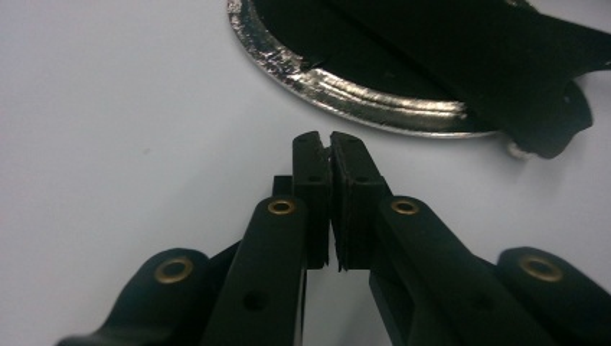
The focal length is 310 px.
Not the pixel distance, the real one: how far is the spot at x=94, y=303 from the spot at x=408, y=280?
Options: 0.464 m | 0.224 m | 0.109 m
0.109 m
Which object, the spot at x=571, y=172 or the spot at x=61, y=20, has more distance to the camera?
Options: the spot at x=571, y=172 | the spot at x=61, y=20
the spot at x=61, y=20
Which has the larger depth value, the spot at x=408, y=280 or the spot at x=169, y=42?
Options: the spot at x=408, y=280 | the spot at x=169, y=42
the spot at x=169, y=42
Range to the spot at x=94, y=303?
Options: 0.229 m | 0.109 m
0.109 m
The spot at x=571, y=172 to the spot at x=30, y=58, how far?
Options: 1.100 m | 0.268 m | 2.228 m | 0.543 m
0.268 m
